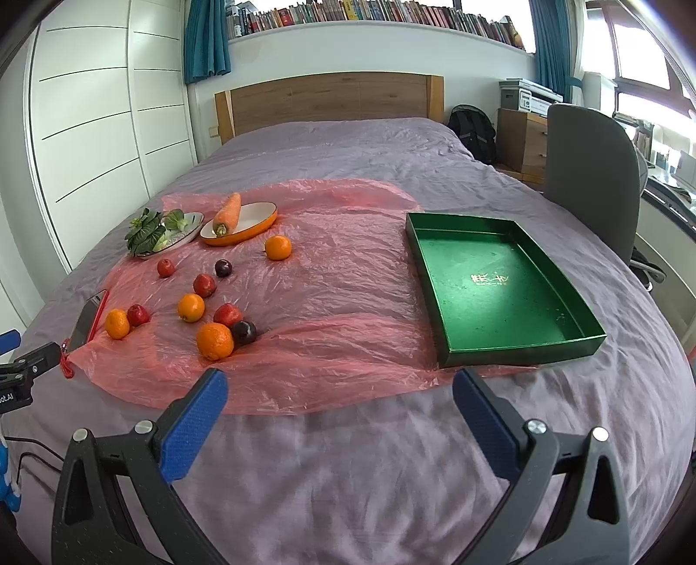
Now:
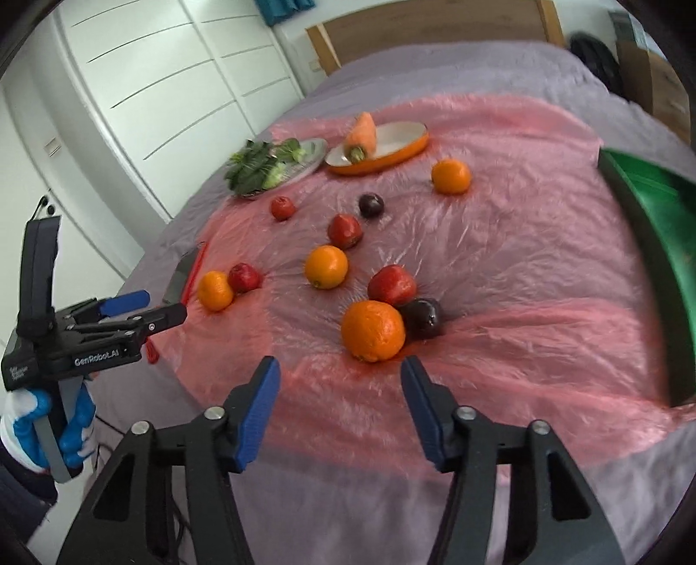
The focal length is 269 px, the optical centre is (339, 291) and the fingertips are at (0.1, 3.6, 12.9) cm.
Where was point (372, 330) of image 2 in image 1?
[212, 338]
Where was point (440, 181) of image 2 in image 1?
[269, 251]
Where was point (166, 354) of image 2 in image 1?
[83, 368]
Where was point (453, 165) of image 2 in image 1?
[280, 240]
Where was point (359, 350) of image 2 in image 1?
[206, 351]
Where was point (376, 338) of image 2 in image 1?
[214, 342]
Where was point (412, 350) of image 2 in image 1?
[238, 351]
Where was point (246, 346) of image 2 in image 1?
[139, 355]
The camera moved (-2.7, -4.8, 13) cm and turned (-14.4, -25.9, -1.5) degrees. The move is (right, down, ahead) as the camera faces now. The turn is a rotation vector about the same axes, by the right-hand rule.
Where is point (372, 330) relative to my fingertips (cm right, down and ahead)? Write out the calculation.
In image 1: (212, 338)
Lens distortion: too large to triangulate
Estimated depth ≈ 16.7 cm
Right of the camera = (x - centre x) · depth / focal length = (372 - 339) · 16.7 / 269 = 2.0 cm
Down from the camera = (y - centre y) · depth / focal length = (330 - 291) · 16.7 / 269 = 2.4 cm
Offset = (right, down, depth) - fingertips = (2.0, 2.4, 16.7) - (0.1, 3.6, 12.9) = (1.9, -1.2, 3.8) cm
Between the fingers? no
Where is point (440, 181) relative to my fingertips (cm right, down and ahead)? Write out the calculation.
In image 1: (269, 251)
Lens distortion: too large to triangulate
Estimated depth ≈ 24.0 cm
Right of the camera ≈ 10.0 cm
Down from the camera ≈ -11.1 cm
Offset = (right, down, depth) - fingertips = (10.0, -11.1, 24.0) - (0.1, 3.6, 12.9) = (9.9, -14.7, 11.1) cm
Between the fingers? no
